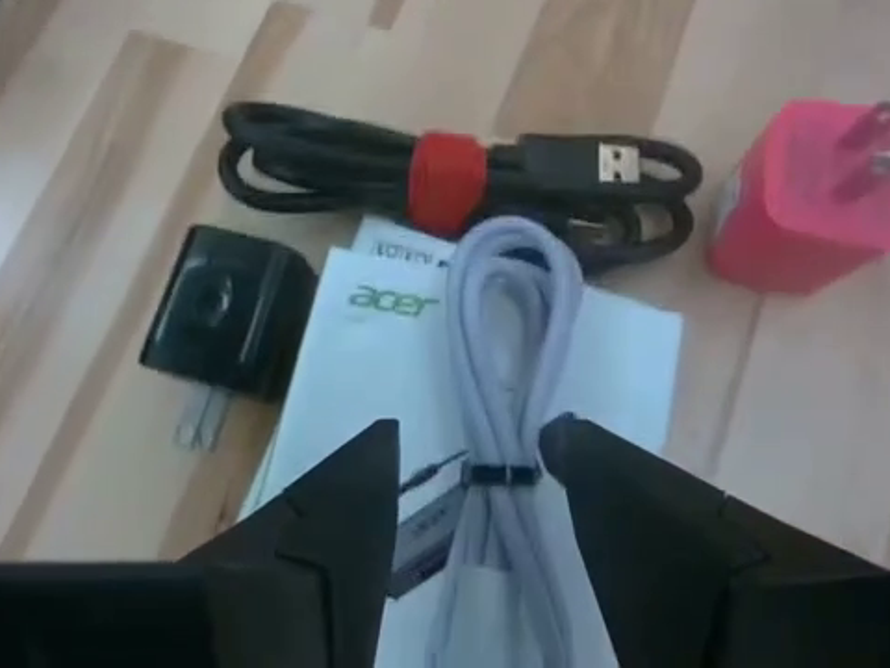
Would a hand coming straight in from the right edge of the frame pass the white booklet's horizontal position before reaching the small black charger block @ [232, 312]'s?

Yes.

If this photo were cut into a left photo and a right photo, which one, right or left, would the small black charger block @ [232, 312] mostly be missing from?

Right.

